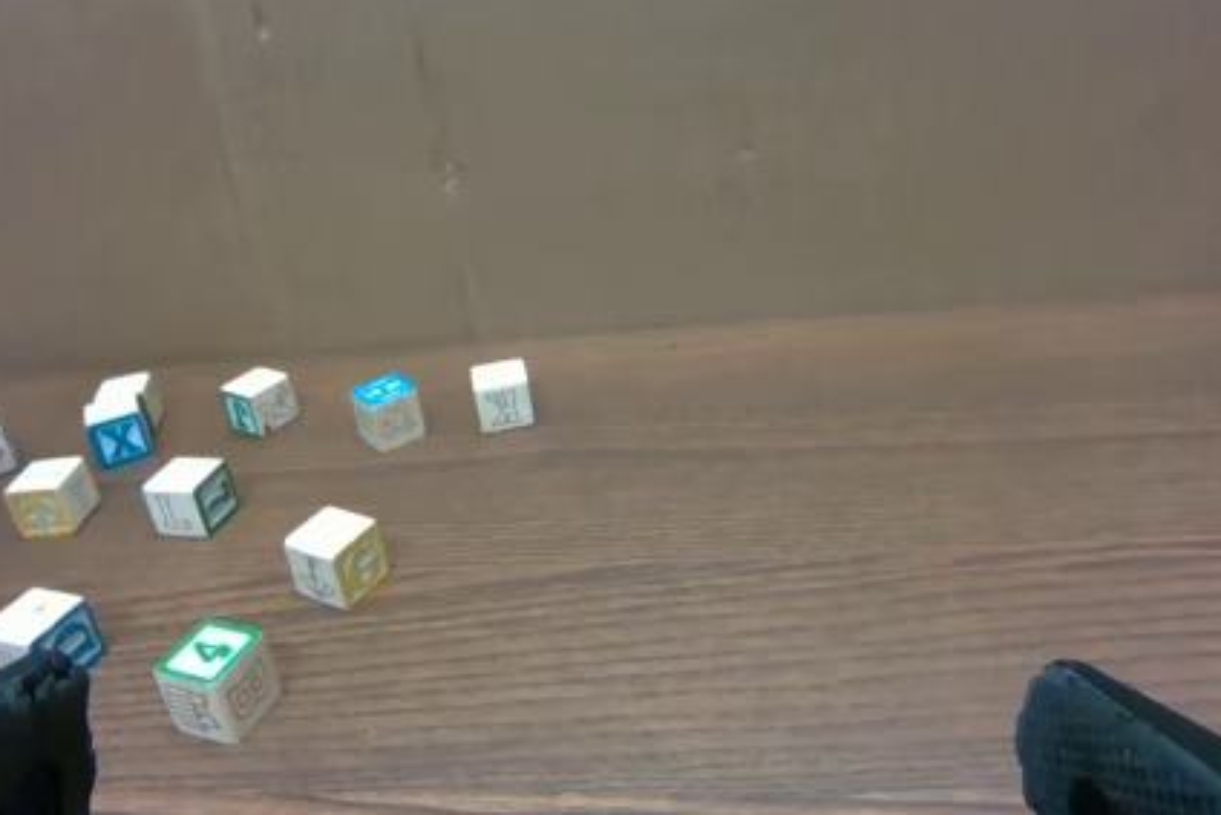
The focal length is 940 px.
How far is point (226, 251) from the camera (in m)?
0.653
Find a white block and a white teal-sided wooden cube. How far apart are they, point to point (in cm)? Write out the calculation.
White block: pixel (338, 557), depth ≈ 39.4 cm
White teal-sided wooden cube: pixel (217, 672), depth ≈ 33.4 cm
Gap across the image ≈ 4.1 cm
Depth gap = 39.4 - 33.4 = 6.0 cm
Total distance = √(gap across the image² + depth gap²) = √(4.1² + 6.0²) = 7.3 cm
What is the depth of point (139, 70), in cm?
60.4
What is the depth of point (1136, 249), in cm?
58.1
